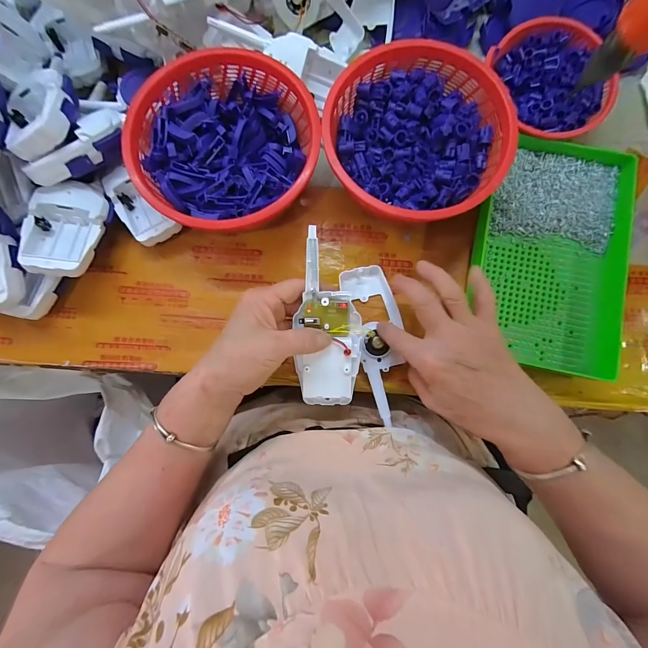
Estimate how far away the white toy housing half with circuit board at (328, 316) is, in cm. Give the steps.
Opposite edges: (313, 225), (313, 404)
Real size ~ 16.8 cm
Size in pixels = 404 - 225 = 179 px
Focal length ~ 320 px
Distance from the camera = focal length * real size / size in pixels = 320 * 16.8 / 179 = 30.0 cm
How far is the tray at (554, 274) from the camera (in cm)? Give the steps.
Opposite edges: (554, 141), (554, 372)
Real size ~ 24.4 cm
Size in pixels = 372 - 141 = 231 px
Distance from the camera = focal length * real size / size in pixels = 320 * 24.4 / 231 = 33.8 cm
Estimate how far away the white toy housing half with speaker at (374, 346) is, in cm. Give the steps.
Opposite edges: (345, 271), (391, 427)
Real size ~ 17.3 cm
Size in pixels = sqrt((391 - 345)**2 + (427 - 271)**2) = 163 px
Distance from the camera = focal length * real size / size in pixels = 320 * 17.3 / 163 = 34.0 cm
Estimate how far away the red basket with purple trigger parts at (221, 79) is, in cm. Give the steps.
Opposite edges: (121, 140), (321, 139)
Real size ~ 21.1 cm
Size in pixels = sqrt((321 - 121)**2 + (140 - 139)**2) = 200 px
Distance from the camera = focal length * real size / size in pixels = 320 * 21.1 / 200 = 33.8 cm
